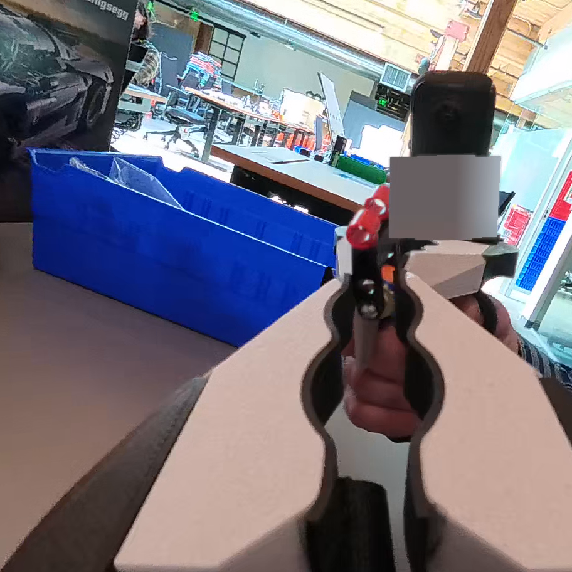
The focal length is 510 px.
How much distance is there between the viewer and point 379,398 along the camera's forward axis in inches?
10.33

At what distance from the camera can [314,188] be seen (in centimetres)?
167.8

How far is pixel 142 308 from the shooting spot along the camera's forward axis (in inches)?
18.86

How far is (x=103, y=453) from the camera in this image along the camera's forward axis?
0.966 feet
